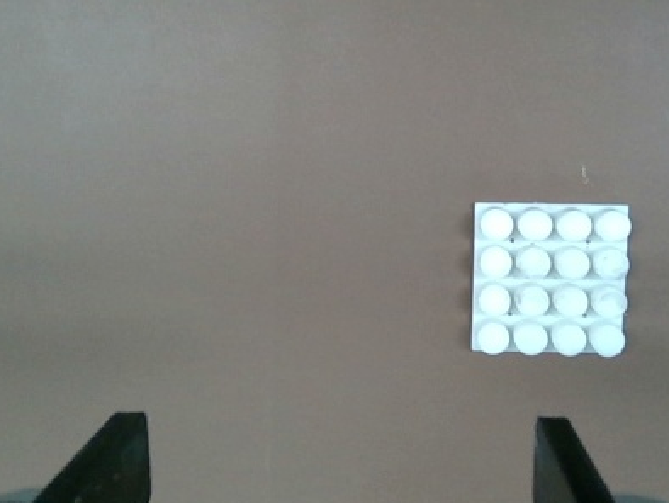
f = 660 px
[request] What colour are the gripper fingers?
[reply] The gripper fingers are black.
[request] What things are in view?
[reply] A studded square block, a plain brown surface, two gripper fingers.
[request] Distance of the table near <337, 437> from camera < 0.4 m?
[reply] no
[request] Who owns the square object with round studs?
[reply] I can't tell who owns it from the photo.
